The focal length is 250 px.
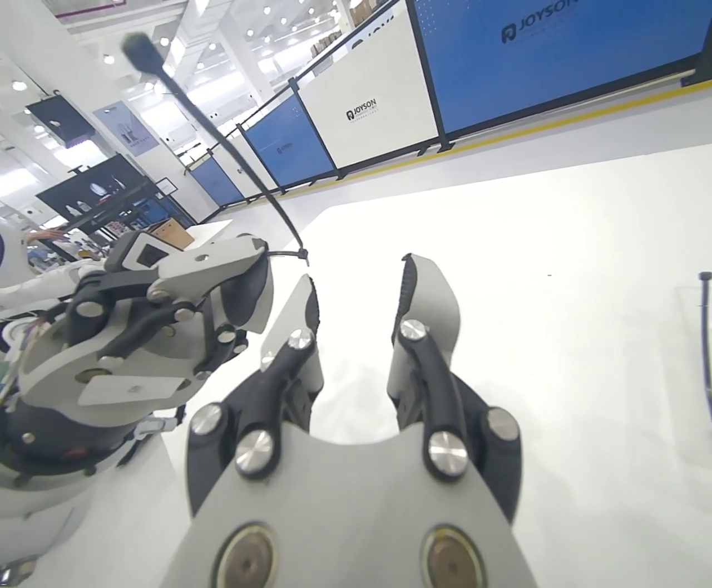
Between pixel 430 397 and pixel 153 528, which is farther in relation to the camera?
pixel 153 528

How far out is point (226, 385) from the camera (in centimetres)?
34.8

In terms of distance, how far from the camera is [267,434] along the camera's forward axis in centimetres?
6.0

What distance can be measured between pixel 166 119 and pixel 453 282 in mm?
5571

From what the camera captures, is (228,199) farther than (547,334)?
Yes

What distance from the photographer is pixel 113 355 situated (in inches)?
4.27

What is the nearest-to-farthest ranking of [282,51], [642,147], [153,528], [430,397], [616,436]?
[430,397] < [616,436] < [153,528] < [642,147] < [282,51]

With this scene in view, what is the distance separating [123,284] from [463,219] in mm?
387

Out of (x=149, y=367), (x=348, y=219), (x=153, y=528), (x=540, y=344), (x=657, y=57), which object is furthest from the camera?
(x=657, y=57)

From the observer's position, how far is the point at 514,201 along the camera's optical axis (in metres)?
0.365

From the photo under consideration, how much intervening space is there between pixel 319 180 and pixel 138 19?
3.409 meters

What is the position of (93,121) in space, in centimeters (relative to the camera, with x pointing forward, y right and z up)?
(320.0, -364.5, 199.6)

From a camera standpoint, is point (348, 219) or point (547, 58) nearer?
point (348, 219)

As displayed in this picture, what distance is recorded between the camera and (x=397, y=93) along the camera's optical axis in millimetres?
2118

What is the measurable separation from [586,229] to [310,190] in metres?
3.263

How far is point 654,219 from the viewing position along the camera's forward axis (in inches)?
9.84

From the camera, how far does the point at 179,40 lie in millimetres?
3873

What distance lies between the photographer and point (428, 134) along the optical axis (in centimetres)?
227.7

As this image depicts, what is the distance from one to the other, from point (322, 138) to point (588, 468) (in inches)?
124.05

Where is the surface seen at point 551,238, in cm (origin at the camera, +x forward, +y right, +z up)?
(29.0, 20.9, 4.4)

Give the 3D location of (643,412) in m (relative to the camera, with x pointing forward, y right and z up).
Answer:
(0.162, 0.176, -0.090)

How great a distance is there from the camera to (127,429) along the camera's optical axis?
5.62 inches

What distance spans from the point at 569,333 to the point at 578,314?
0.022 meters
